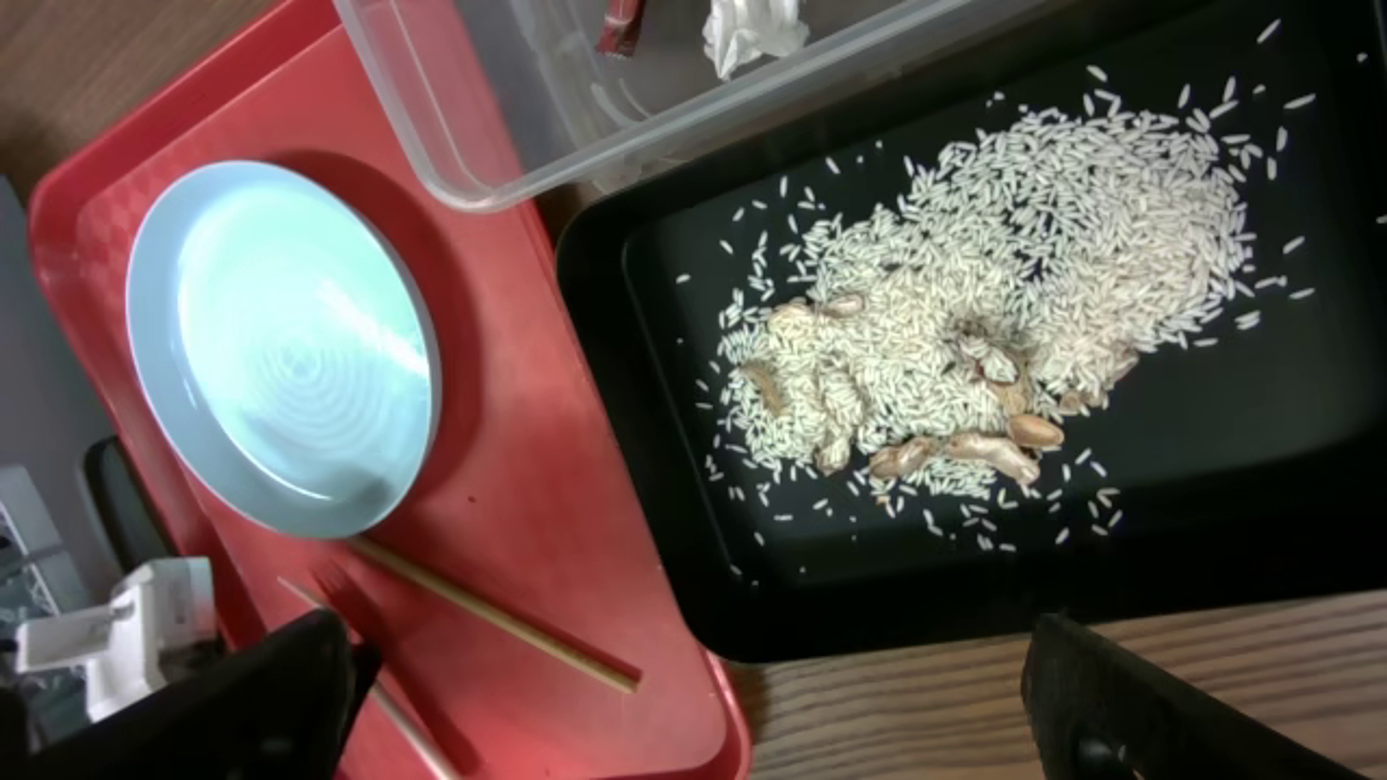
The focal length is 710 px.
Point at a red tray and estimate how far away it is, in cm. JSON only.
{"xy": [516, 518], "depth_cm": 33.9}
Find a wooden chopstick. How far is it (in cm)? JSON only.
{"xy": [358, 542], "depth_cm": 37.3}
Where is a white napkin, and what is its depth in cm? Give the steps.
Location: (768, 33)
Opposite edges: (705, 40), (805, 40)
Span in the image = 805 - 705 = 100 px
Physical span ≈ 3.4 cm
Distance = focal length · physical span / span in the image = 710 · 3.4 / 100 = 24.1 cm
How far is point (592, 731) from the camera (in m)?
0.360
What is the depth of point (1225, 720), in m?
0.064
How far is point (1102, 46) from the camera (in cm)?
22.0
